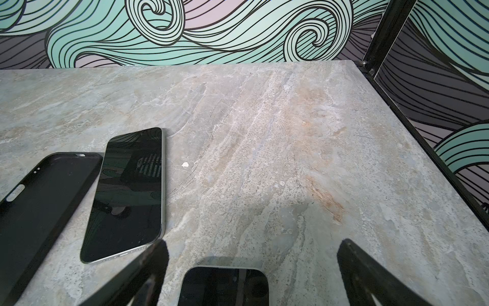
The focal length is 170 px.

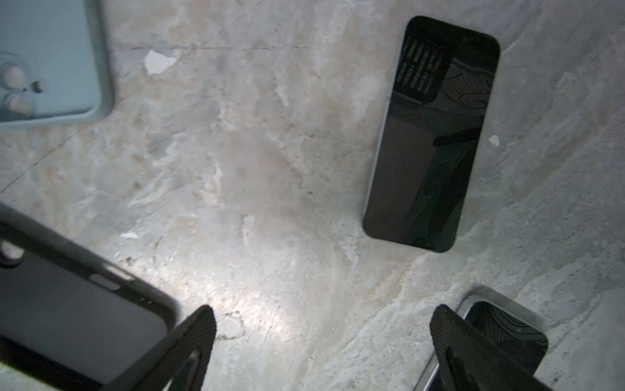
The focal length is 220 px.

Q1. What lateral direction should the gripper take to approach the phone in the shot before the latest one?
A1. left

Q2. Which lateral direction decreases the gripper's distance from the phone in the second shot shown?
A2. right

